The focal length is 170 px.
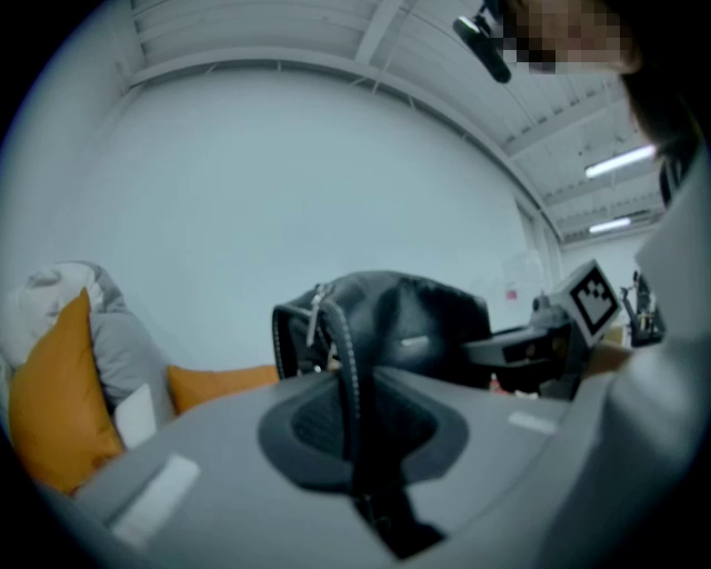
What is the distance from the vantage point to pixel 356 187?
25.91 inches

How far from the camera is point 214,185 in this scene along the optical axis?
45.5 centimetres

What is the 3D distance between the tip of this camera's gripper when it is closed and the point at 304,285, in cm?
47.6

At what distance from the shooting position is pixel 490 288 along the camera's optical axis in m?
0.91

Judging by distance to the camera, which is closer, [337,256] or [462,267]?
[337,256]

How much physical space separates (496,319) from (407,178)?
98.7 centimetres

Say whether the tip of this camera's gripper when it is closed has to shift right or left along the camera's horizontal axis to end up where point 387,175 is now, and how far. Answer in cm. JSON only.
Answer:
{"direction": "right", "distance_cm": 14.5}

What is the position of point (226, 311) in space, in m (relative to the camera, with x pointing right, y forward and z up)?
(-0.405, 0.444, -0.083)

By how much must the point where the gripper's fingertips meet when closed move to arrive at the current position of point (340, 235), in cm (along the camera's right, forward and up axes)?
(-6.6, 50.3, 24.2)

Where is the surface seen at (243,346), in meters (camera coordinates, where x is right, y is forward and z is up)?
(-0.352, 0.454, -0.193)

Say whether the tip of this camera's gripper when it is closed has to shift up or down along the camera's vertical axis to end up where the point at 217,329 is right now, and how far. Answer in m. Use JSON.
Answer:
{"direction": "down", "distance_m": 0.085}

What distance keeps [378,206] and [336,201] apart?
0.615 ft

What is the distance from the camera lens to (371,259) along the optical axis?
2.127 ft

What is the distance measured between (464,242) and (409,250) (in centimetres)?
45.0

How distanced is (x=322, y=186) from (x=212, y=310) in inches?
23.60

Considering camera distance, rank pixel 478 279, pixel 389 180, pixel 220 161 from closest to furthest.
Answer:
pixel 220 161
pixel 389 180
pixel 478 279

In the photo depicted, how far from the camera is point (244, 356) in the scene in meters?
0.45

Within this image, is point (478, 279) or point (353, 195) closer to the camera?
point (353, 195)

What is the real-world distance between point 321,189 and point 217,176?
41.7cm

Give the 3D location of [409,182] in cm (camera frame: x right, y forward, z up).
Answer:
(27.8, 76.9, 53.3)

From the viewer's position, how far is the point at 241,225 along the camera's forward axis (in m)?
0.49

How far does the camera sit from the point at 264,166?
1.742 feet

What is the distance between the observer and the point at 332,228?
605 mm

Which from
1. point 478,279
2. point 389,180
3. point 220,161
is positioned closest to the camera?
point 220,161

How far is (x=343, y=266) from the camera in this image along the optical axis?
0.60 metres

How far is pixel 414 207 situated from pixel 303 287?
2.121 ft

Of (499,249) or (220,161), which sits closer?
(220,161)
